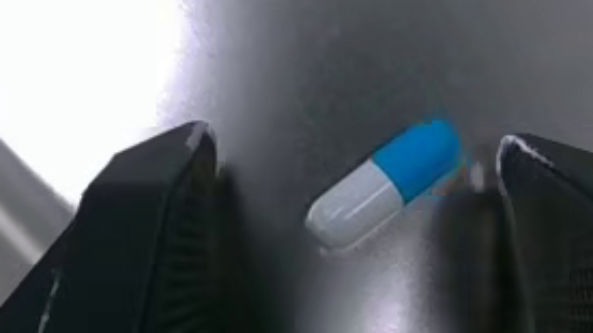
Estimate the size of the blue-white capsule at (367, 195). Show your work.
Actual size ≈ 2.2 cm
Edges: (315, 235), (454, 131)
Size in pixels = √((454 − 315)² + (235 − 131)²) = 174 px
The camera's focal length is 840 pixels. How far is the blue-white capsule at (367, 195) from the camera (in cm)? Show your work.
Depth = focal length × actual size / size in pixels = 840 × 2.2 / 174 = 10.6 cm
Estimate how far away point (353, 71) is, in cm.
11.5
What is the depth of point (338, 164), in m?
0.11
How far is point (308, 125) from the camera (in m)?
0.11
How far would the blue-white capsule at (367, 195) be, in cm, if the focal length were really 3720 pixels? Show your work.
Depth = focal length × actual size / size in pixels = 3720 × 2.2 / 174 = 47.0 cm
